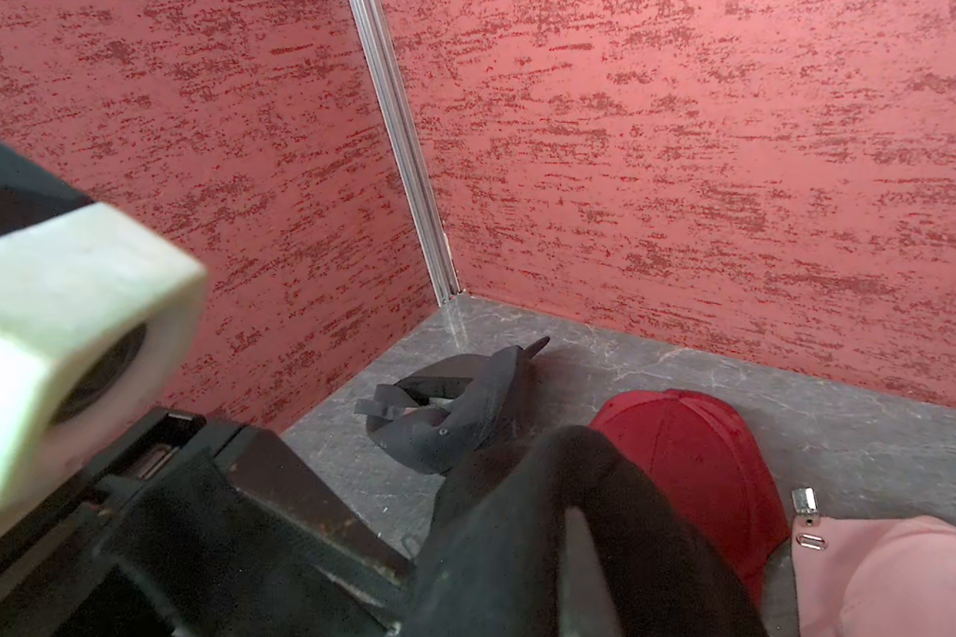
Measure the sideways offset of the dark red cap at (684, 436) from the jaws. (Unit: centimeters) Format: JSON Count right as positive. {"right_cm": 11.1}
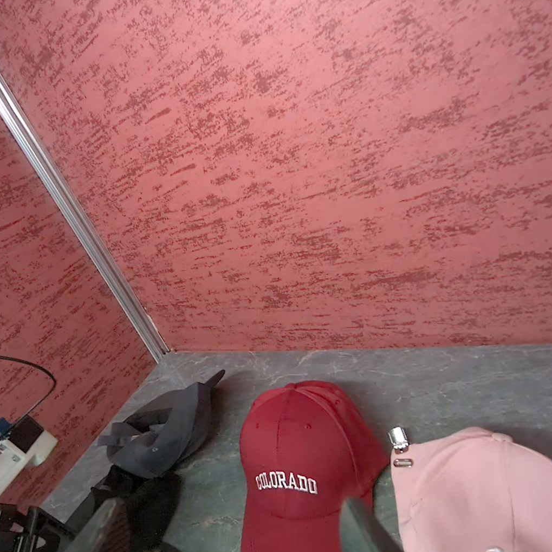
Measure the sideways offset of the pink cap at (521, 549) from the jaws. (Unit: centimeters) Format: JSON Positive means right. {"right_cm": 23.4}
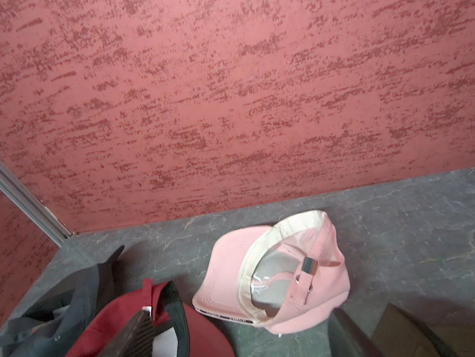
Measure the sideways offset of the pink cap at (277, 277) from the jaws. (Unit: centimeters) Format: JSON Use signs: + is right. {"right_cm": 6.5}
